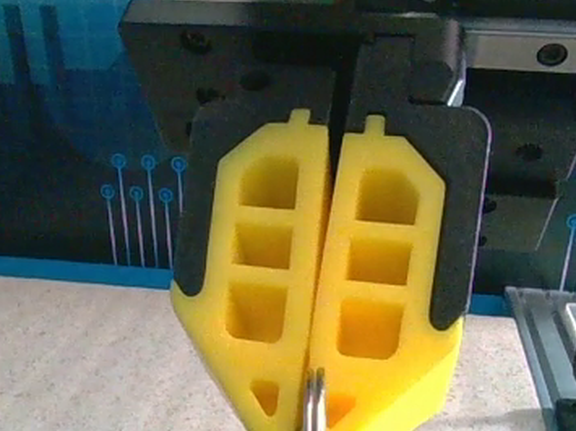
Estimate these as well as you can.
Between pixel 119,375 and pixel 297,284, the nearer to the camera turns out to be pixel 297,284.
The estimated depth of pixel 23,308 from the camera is twenty-seven inches.
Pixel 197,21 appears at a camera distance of five inches.
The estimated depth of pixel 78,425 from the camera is twenty inches.
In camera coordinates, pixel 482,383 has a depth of twenty-one inches.
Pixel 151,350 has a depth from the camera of twenty-four inches.
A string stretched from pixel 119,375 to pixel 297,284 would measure twenty inches.
